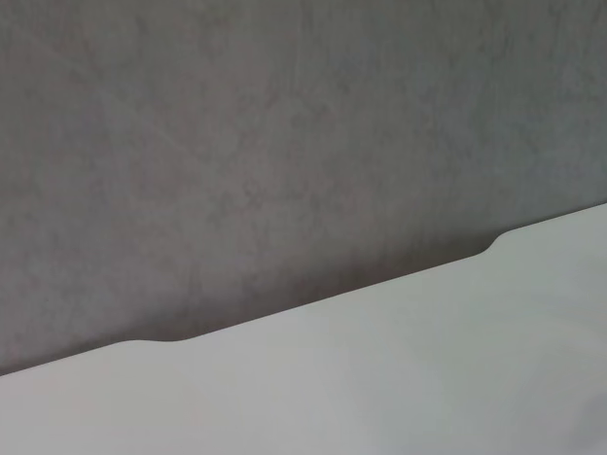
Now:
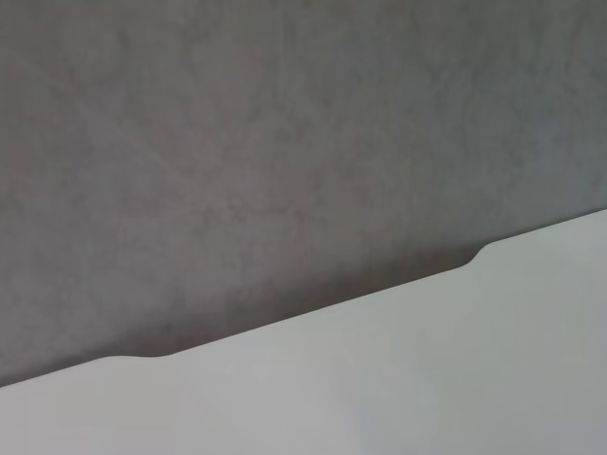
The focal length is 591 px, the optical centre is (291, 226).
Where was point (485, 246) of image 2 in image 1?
[502, 234]
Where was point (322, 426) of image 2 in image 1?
[336, 410]
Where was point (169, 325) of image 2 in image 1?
[185, 310]
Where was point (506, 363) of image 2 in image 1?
[520, 350]
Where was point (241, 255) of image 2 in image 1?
[256, 242]
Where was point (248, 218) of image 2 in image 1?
[263, 205]
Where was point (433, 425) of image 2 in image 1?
[446, 411]
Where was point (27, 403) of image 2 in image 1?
[46, 385]
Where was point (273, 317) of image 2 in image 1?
[287, 304]
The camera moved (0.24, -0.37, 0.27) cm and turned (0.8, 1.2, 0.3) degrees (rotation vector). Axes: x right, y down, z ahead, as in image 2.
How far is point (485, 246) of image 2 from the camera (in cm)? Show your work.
Match in image 1: (502, 234)
Lens distortion: small
With the camera's turn undone = (502, 234) rotated by (-0.8, -1.2, -0.3) degrees = (488, 241)
Shift in y = 241 - 246 = -5 px, too small to triangulate
Depth ≈ 63.4 cm
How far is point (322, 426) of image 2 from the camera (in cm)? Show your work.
Match in image 1: (336, 410)
Lens distortion: small
With the camera's turn undone = (336, 410) rotated by (-0.8, -1.2, -0.3) degrees = (325, 419)
Shift in y = 419 - 426 = -7 px, too small to triangulate
Depth ≈ 43.5 cm
